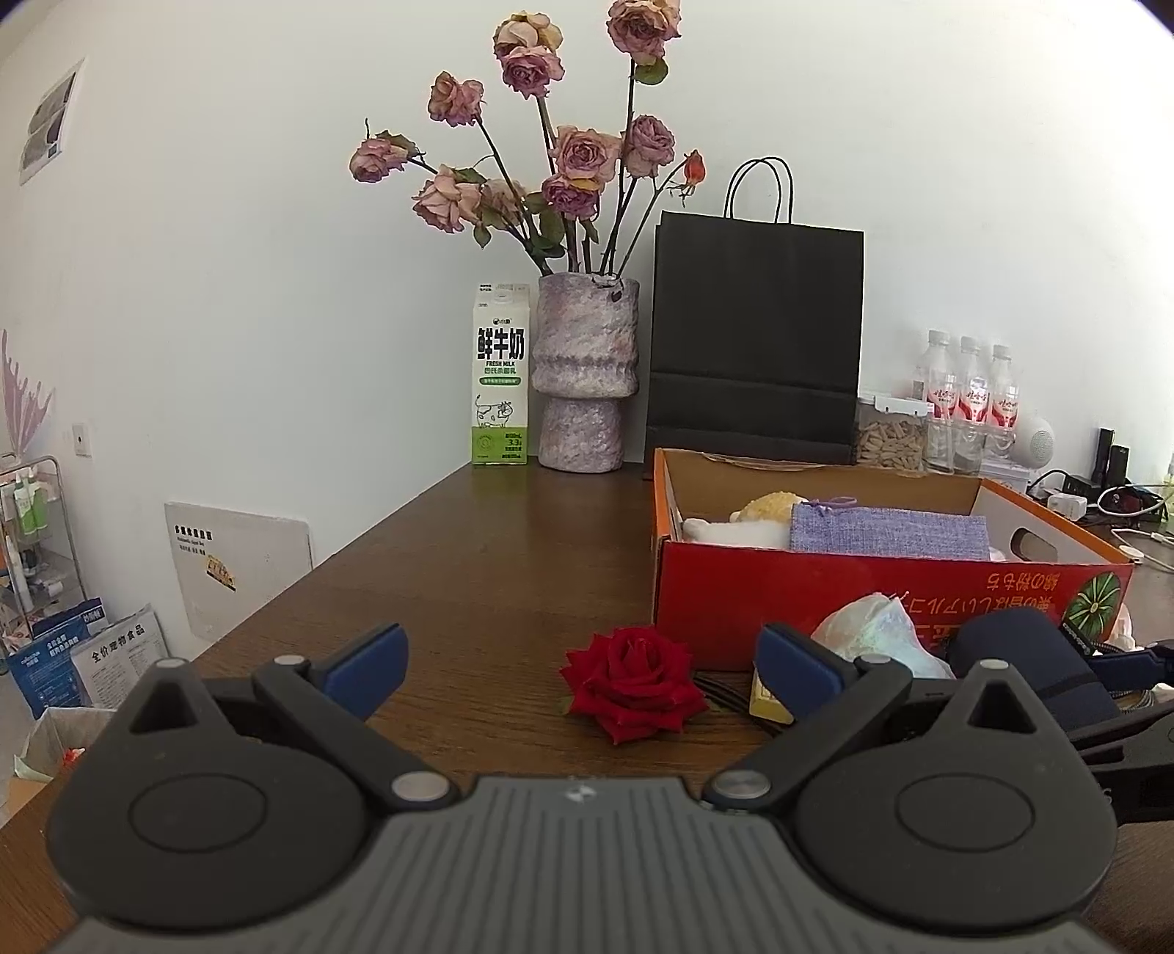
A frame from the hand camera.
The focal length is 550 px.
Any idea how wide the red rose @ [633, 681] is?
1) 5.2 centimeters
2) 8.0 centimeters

1

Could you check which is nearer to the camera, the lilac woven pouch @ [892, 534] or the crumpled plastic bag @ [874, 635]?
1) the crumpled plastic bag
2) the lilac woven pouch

1

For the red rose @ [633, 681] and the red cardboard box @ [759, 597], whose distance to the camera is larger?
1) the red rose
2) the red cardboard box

2

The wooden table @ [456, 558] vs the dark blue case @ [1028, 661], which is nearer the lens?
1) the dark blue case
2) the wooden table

1

